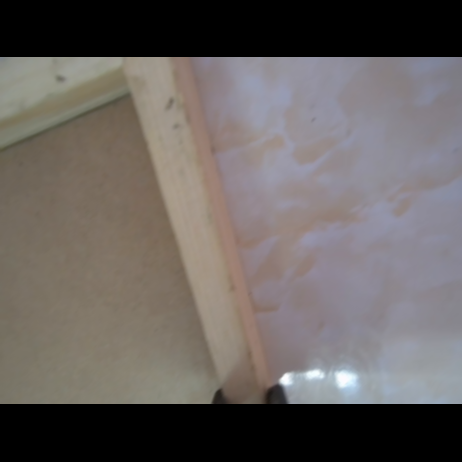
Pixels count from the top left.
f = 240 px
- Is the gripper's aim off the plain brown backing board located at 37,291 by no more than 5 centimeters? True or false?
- false
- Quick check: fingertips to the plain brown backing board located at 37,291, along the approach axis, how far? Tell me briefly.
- Still 2.9 centimeters.
